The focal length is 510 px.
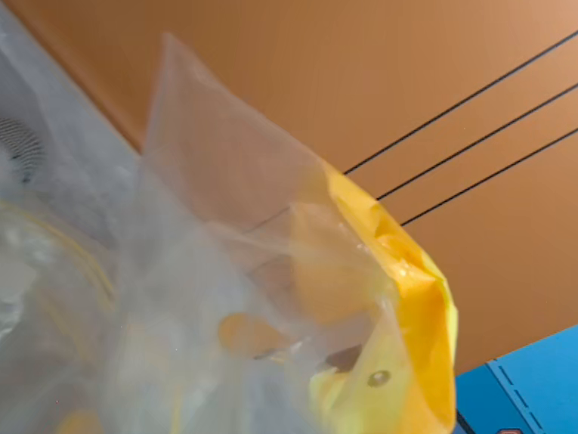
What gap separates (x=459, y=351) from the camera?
55.0 cm

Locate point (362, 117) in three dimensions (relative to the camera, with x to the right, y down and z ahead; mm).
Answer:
(66, -80, 433)

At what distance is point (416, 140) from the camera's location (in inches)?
17.07

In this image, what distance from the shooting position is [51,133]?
0.39m

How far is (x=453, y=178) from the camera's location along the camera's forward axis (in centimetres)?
44.5

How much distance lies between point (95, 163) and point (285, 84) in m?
0.16

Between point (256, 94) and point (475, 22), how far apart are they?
186 mm

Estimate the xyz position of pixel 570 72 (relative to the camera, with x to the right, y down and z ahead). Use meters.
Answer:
(0.227, -0.109, 0.378)

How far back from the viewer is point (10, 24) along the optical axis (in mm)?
405

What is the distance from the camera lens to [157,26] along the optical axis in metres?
0.43

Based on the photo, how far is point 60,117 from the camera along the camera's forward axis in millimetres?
404

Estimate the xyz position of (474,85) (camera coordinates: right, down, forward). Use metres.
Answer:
(0.154, -0.101, 0.399)

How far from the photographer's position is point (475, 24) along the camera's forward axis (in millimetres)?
375

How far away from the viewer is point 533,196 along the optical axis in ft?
1.44

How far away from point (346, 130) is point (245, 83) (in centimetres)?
9.1

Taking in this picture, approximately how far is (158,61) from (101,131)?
0.229 ft
